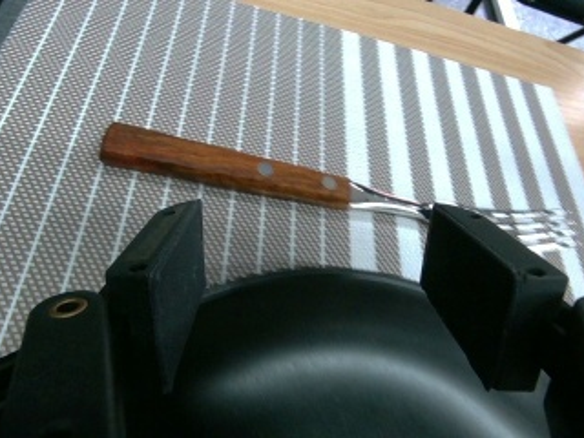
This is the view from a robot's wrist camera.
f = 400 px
To push the wooden handle aside, should the gripper travel along the right or left part of the frame?
Answer: left
For the longest reach from an image edge to the wooden handle, should the arm enter from the right or left edge?
Answer: right
